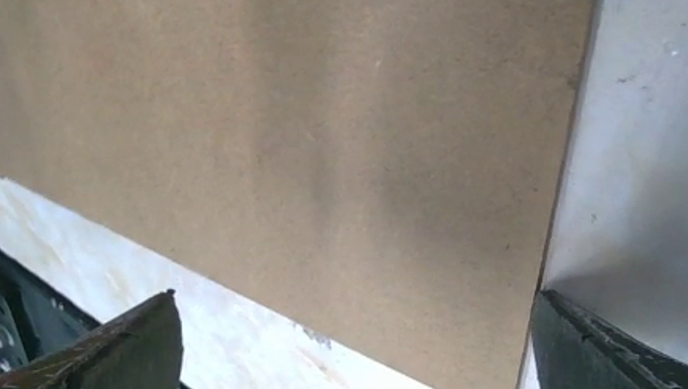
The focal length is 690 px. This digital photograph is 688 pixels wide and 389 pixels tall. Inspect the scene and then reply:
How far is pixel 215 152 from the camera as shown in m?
0.193

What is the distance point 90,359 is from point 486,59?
3.41 inches

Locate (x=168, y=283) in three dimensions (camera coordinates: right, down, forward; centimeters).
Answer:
(-6.7, 3.4, 26.3)

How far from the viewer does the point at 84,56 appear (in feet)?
0.701

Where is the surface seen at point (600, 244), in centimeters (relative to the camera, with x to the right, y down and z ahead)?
(5.1, 1.0, 13.3)

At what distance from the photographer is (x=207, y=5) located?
0.168 meters

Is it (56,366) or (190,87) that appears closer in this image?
(56,366)

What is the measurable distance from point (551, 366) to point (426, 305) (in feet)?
0.131

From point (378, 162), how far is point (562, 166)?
1.74 inches

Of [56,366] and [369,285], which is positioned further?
[369,285]

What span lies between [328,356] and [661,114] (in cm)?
13.2

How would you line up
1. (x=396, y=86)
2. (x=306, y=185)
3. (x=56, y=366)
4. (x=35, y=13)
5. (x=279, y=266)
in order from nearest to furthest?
(x=56, y=366)
(x=396, y=86)
(x=306, y=185)
(x=279, y=266)
(x=35, y=13)

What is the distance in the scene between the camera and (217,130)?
7.41 inches

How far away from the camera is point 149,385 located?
12.6cm

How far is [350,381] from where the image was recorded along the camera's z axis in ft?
0.695

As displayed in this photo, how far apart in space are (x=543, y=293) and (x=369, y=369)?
0.243ft

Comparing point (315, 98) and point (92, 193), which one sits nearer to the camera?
point (315, 98)

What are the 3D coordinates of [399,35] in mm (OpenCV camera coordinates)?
(11, -32, 139)

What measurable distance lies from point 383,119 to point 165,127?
8.0cm

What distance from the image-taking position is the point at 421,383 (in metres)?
0.185

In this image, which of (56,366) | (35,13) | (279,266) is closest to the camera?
(56,366)

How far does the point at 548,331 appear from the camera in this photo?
0.457ft

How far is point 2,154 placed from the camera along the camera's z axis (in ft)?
0.925
